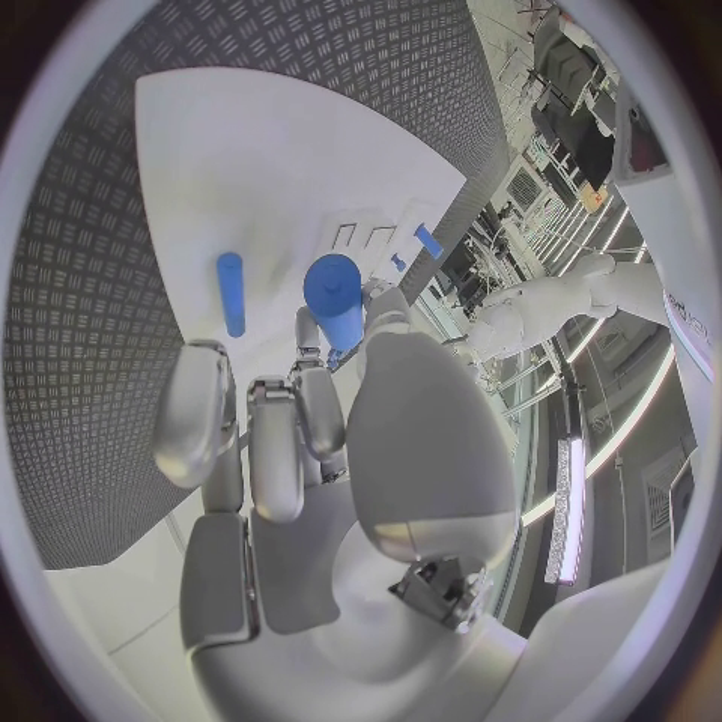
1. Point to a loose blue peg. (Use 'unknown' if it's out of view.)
(230, 294)
